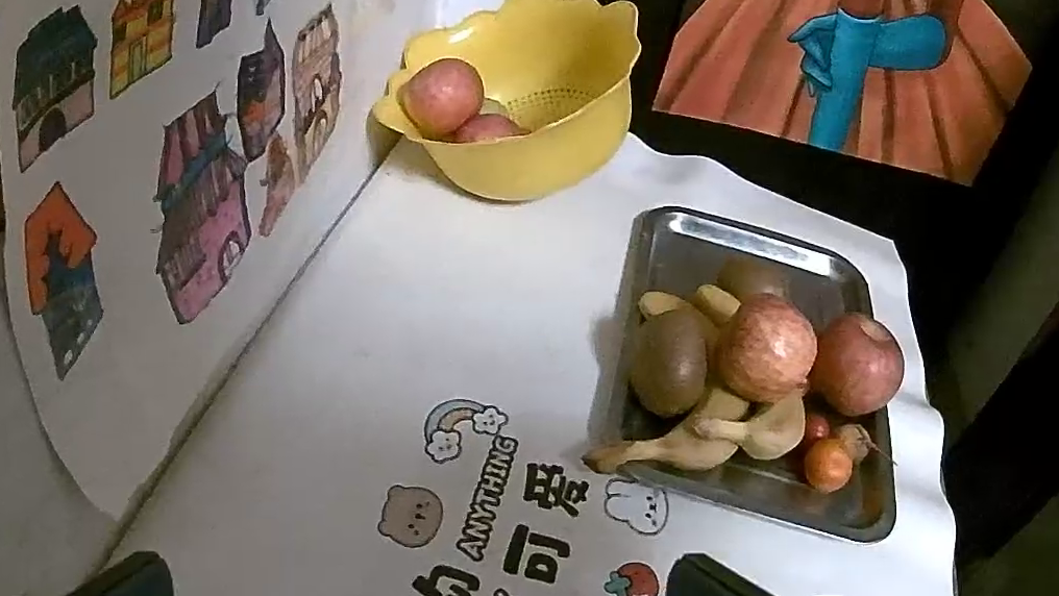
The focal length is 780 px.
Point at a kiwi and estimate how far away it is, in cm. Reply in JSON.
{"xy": [670, 348], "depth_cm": 45.1}
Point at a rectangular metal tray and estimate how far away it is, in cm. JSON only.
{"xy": [682, 249], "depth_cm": 60.5}
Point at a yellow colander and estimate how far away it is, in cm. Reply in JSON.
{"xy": [555, 60], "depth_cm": 62.9}
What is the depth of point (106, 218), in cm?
29.3
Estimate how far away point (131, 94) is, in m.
0.276
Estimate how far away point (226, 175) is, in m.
0.375
